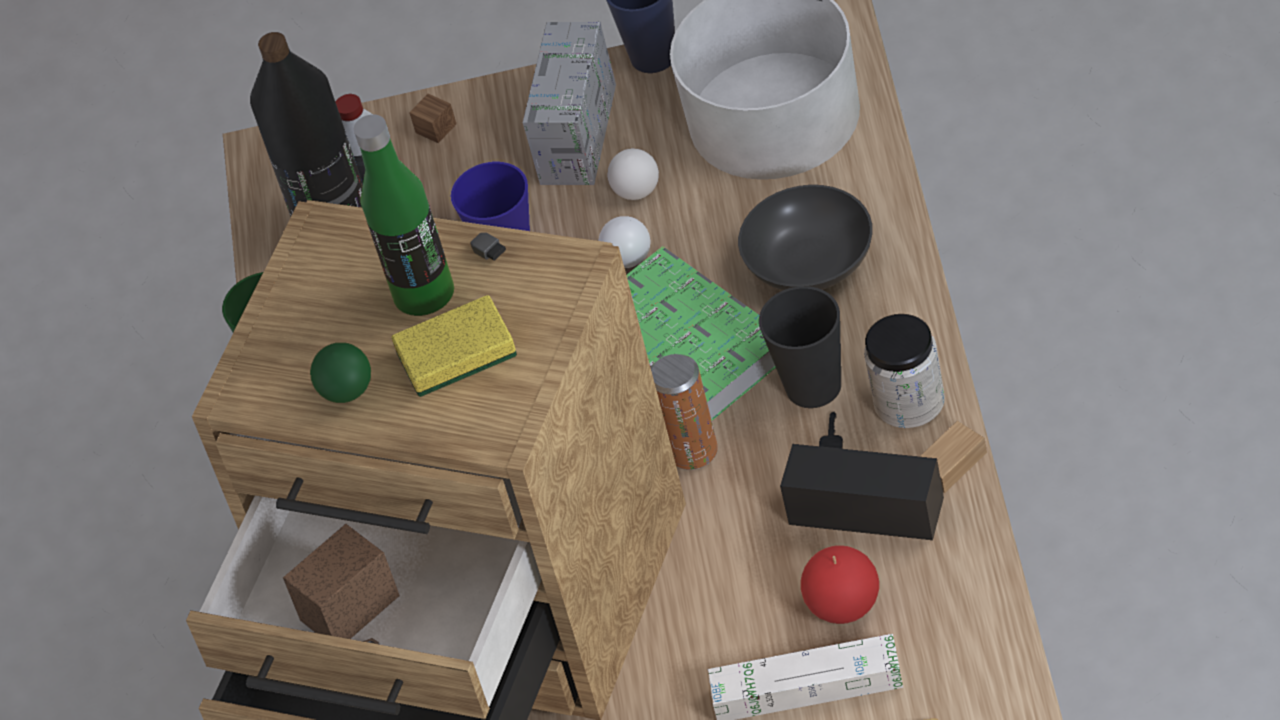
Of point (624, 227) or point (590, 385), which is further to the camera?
point (624, 227)

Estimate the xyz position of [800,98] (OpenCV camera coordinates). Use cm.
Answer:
(17.4, -28.4, 401.5)

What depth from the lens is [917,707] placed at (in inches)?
142.53

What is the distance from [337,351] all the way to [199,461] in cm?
154.6

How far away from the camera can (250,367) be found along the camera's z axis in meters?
3.507

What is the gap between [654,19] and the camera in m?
4.167

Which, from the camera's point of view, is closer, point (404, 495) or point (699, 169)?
point (404, 495)

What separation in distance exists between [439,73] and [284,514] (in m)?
1.794

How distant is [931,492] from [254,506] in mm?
682

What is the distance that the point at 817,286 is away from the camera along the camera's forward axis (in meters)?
3.941

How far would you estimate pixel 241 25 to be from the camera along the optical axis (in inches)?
215.06

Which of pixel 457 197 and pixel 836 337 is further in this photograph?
pixel 457 197

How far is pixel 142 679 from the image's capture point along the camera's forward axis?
185.58 inches

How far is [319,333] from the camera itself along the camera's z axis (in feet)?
11.547

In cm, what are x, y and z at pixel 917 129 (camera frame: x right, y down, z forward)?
(38.2, -31.7, 509.9)

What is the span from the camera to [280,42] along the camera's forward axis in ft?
12.868

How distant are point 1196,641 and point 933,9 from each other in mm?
1161
